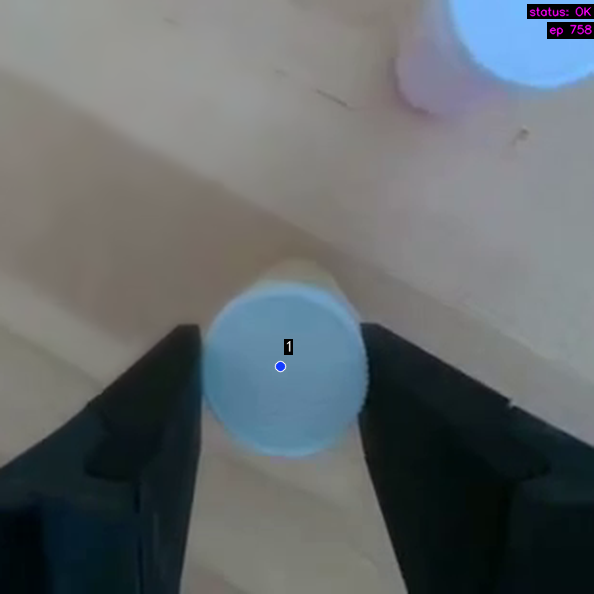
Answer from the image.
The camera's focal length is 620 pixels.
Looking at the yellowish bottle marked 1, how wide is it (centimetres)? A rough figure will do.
3 cm
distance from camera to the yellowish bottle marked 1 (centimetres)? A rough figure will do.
10 cm
